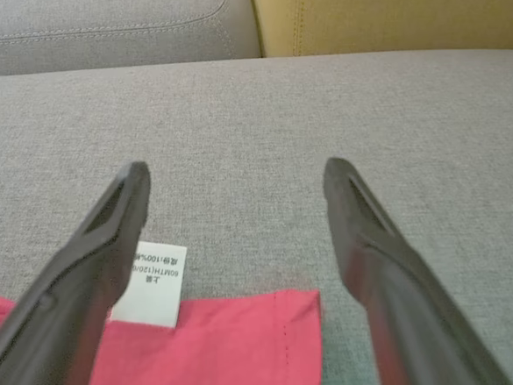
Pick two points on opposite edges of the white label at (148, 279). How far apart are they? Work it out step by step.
Actual size ≈ 3.1 cm
Endpoints: (143, 323), (154, 242)
Apparent size = √((154 - 143)² + (323 - 242)²) = 82 px
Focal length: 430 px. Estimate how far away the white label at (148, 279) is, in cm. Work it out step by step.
Depth = focal length × actual size / apparent size = 430 × 3.1 / 82 = 16.3 cm
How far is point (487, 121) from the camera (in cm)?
27.0
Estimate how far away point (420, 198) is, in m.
0.221
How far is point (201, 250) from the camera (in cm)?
20.1
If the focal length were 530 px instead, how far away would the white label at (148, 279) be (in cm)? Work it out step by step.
Depth = focal length × actual size / apparent size = 530 × 3.1 / 82 = 20.0 cm
